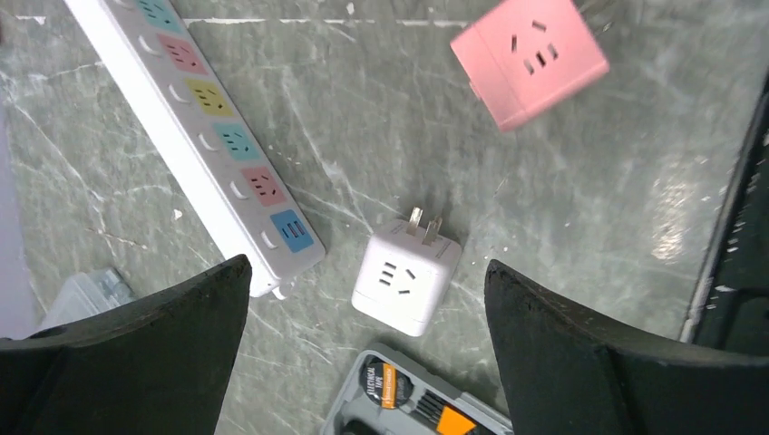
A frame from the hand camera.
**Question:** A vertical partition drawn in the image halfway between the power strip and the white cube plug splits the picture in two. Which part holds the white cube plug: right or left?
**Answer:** Right.

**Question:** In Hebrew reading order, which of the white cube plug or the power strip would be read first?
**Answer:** The white cube plug.

